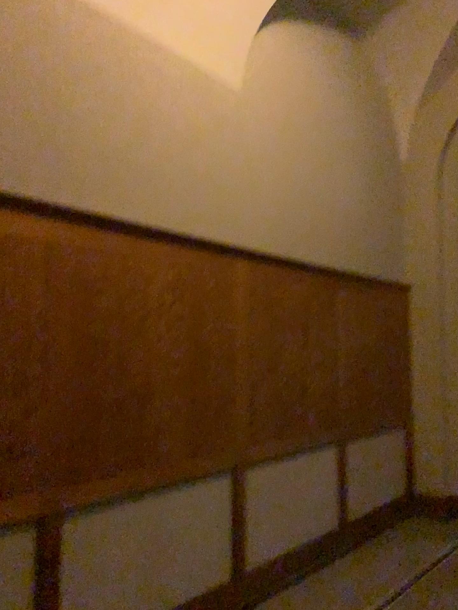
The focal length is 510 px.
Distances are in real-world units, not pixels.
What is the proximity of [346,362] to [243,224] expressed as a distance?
1.54 m

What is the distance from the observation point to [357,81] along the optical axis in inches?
183

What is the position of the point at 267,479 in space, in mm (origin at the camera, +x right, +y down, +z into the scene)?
(259, 1194, 3369)

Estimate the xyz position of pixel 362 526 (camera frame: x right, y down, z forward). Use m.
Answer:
(1.11, 1.89, 4.22)

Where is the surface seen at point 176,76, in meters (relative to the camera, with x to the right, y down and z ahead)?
(-0.30, -1.28, 2.94)

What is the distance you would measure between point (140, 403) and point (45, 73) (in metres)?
1.63

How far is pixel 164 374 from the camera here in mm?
2736

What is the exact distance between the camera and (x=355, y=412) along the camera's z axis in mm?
4215

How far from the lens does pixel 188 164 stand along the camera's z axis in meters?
2.99

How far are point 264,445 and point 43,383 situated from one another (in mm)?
1646

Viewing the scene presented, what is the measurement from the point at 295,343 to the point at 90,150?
1922 millimetres

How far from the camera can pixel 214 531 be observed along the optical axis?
9.81 ft

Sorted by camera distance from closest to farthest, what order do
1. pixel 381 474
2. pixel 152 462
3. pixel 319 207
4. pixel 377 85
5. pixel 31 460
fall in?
pixel 31 460
pixel 152 462
pixel 319 207
pixel 381 474
pixel 377 85

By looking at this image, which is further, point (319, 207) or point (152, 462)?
point (319, 207)

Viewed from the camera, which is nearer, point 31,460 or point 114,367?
point 31,460

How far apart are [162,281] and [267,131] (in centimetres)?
149

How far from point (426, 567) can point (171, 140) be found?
10.9ft

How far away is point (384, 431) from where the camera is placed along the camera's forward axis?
4.61 m

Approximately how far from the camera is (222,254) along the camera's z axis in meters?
3.13

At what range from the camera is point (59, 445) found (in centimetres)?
227

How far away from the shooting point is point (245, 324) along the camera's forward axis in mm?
3250

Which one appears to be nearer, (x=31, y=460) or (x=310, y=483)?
(x=31, y=460)

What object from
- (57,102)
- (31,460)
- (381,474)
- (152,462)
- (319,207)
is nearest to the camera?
(31,460)
